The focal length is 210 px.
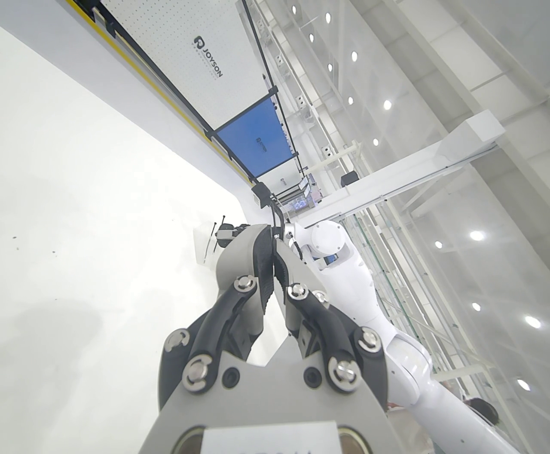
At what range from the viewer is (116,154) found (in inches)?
12.80

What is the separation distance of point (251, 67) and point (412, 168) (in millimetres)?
3319

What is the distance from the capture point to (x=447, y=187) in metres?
3.784

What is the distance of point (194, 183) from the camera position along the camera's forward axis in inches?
20.79

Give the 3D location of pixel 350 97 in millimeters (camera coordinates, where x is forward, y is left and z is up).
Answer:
(5022, -2026, 3718)

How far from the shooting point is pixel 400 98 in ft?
12.220

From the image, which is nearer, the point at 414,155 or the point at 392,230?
the point at 414,155

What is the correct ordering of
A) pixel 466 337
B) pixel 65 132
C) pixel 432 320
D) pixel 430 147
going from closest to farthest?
pixel 65 132
pixel 430 147
pixel 466 337
pixel 432 320

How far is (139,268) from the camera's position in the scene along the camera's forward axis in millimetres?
280

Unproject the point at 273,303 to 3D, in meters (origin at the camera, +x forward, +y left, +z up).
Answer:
(0.680, -0.002, -0.224)

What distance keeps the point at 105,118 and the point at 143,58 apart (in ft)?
6.804

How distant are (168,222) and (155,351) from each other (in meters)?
0.224

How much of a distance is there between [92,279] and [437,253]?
5.852 metres

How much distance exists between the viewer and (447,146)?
308.9 centimetres

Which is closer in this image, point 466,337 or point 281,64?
point 466,337

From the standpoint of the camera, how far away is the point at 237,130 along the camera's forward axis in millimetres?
2499

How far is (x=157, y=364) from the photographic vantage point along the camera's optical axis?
24.6 cm

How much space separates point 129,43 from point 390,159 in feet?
16.520

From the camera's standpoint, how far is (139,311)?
0.256 metres

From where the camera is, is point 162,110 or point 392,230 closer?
point 162,110

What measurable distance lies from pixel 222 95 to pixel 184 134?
0.636 meters

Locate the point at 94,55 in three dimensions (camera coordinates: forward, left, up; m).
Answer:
(1.234, 1.186, 1.223)

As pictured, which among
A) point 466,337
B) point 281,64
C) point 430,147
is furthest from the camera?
point 281,64
